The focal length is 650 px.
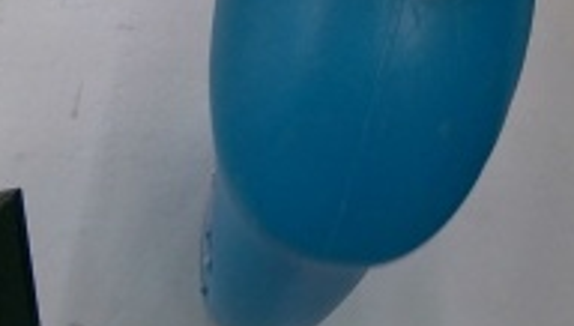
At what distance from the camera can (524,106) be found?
294 mm

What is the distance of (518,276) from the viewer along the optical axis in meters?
0.263

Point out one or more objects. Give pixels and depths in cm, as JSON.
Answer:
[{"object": "blue bottle", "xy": [363, 97], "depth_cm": 10.0}]

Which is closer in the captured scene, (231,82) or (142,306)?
(231,82)

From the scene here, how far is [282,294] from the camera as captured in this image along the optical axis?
17.1cm

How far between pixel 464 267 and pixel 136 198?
134 mm

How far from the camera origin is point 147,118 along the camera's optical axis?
0.873ft

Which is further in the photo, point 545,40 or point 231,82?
point 545,40

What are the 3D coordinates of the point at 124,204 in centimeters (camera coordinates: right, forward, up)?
(-6.3, 25.1, -1.7)

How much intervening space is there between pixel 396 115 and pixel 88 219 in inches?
6.91

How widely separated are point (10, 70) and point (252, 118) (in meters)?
0.193

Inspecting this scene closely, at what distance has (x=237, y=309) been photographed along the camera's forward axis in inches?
7.94

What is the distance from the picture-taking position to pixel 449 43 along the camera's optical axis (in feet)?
0.326

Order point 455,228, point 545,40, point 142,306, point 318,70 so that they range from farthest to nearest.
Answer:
point 545,40 → point 455,228 → point 142,306 → point 318,70

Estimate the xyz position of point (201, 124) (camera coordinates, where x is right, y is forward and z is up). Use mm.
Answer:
(-35, 268, 16)

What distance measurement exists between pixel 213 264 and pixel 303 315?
0.102 ft

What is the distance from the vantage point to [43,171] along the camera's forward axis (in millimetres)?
251

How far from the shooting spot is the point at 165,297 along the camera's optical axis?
0.789 ft
